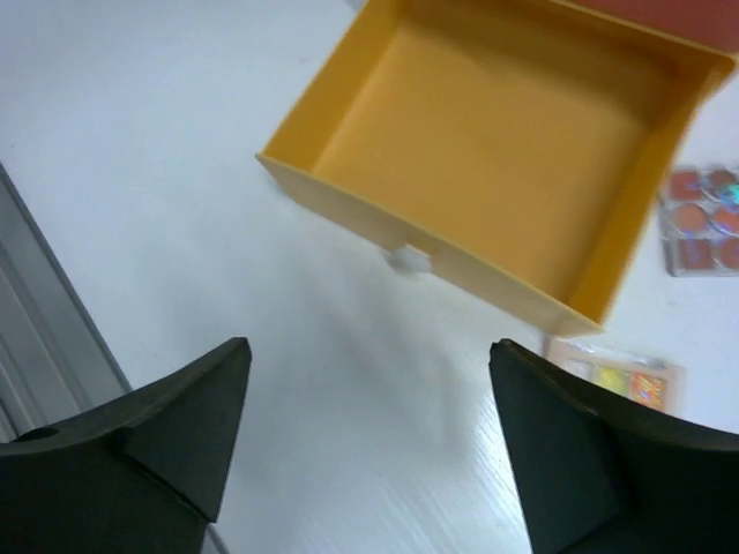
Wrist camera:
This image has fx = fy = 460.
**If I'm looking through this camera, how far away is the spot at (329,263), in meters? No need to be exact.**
I'd estimate 0.28 meters.

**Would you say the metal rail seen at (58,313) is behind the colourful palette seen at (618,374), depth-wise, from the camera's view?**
yes

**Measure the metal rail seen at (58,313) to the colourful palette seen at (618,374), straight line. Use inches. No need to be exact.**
Best guess: 13 inches.

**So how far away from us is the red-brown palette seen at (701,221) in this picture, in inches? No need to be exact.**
Depth: 10 inches.

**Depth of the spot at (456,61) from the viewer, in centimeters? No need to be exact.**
Around 30 centimeters.

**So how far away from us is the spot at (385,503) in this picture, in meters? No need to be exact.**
Close to 0.24 meters.

